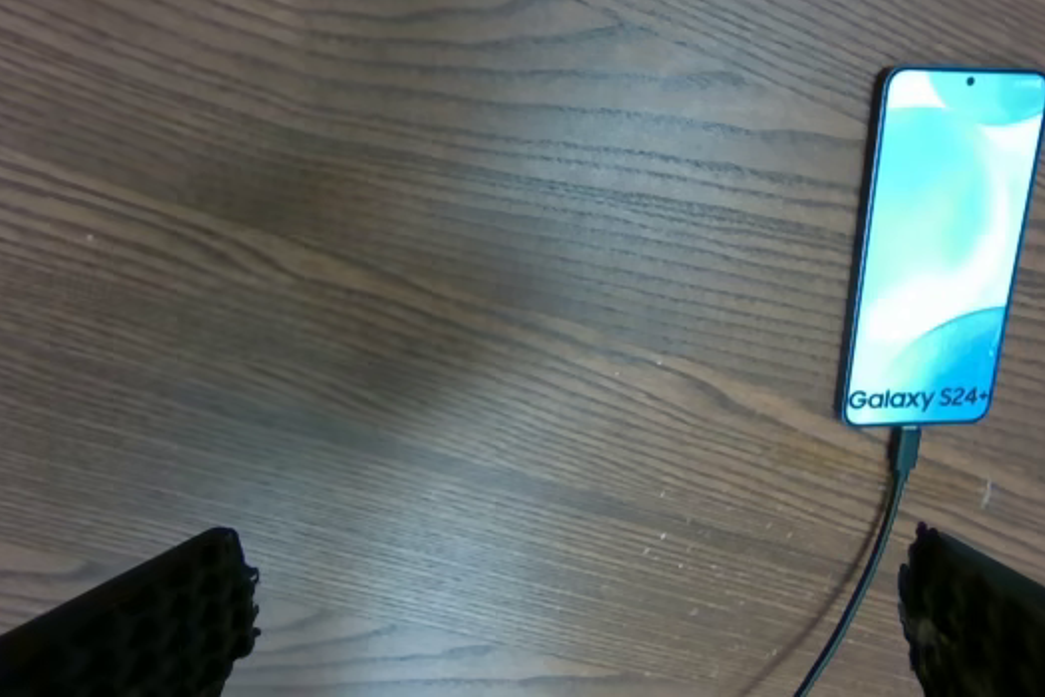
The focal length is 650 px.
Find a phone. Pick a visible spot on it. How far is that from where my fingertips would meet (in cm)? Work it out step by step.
Where the fingertips would meet: at (554, 568), depth ≈ 9.5 cm
Phone: at (960, 130), depth ≈ 27.0 cm
Forward = object depth − fingertip depth = 27.0 − 9.5 = 17.5 cm
Right of the fingertips ≈ 16.9 cm
Down from the fingertips ≈ -12.2 cm
Total distance = √(forward² + right² + down²) = √(17.5² + 16.9² + (-12.2)²) = 27.2 cm
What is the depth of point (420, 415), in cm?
28.1
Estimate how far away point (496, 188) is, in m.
0.261
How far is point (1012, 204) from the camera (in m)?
0.281
